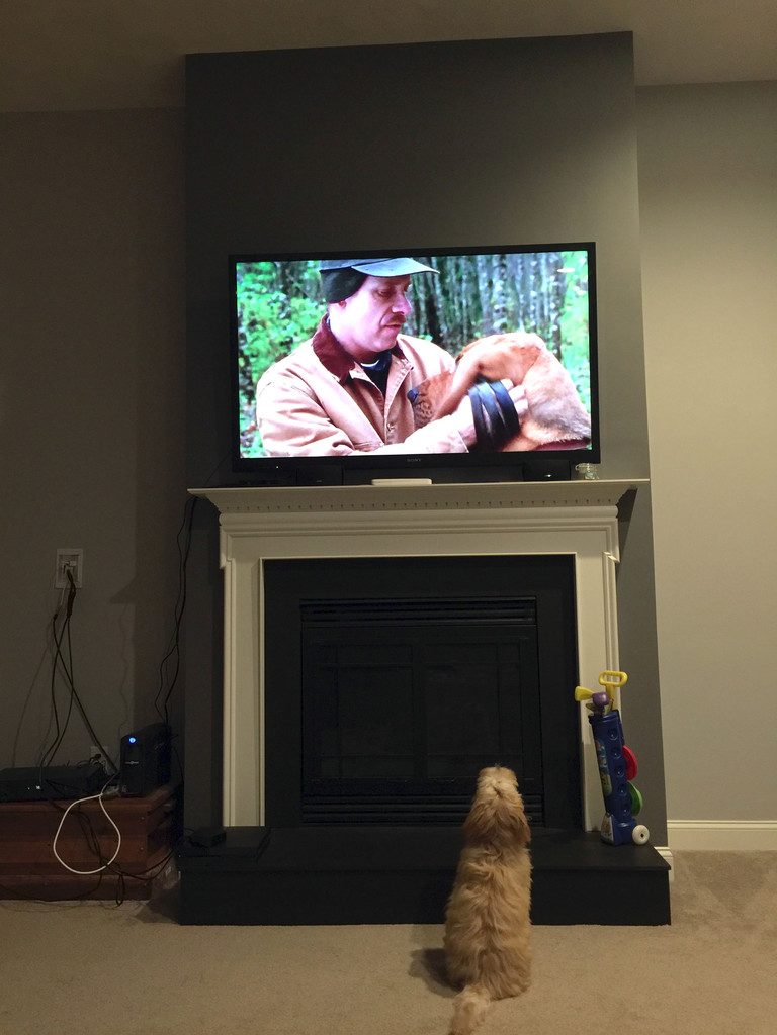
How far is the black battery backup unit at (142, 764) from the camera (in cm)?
286.7
